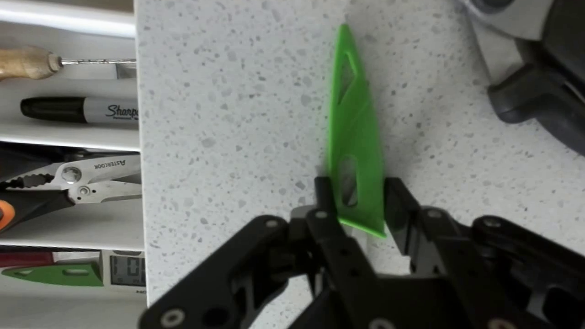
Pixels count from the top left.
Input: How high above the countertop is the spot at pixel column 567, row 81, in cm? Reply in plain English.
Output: The spot at pixel column 567, row 81 is 1.5 cm above the countertop.
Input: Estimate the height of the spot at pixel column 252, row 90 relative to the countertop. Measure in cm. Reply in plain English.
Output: Measured up from the countertop, the spot at pixel column 252, row 90 is at 0.0 cm.
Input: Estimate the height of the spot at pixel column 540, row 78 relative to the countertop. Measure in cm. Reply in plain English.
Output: The spot at pixel column 540, row 78 is 1.8 cm above the countertop.
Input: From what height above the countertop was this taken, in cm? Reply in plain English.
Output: The lens's height over the countertop is 15.8 cm.
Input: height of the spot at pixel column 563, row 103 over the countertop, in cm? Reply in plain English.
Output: Relative to the countertop, the height of the spot at pixel column 563, row 103 is 2.0 cm.
